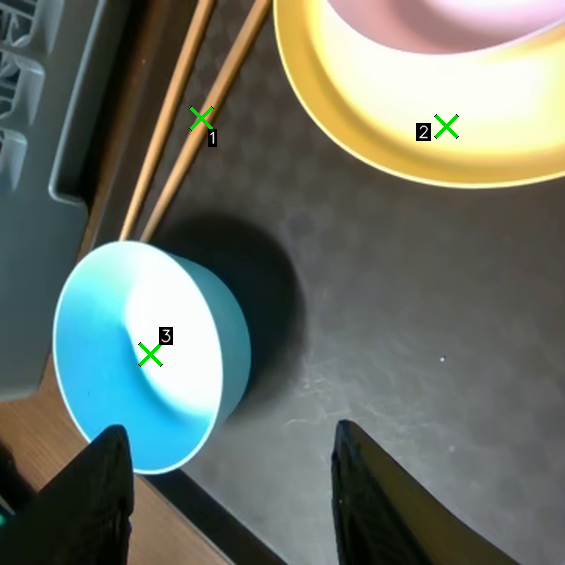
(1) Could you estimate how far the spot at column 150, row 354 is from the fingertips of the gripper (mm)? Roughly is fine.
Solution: 232 mm
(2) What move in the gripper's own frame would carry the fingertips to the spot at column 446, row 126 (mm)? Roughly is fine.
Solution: right 95 mm; up 41 mm; forward 152 mm
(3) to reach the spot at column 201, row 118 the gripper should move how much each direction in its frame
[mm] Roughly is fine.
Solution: left 13 mm; up 35 mm; forward 230 mm
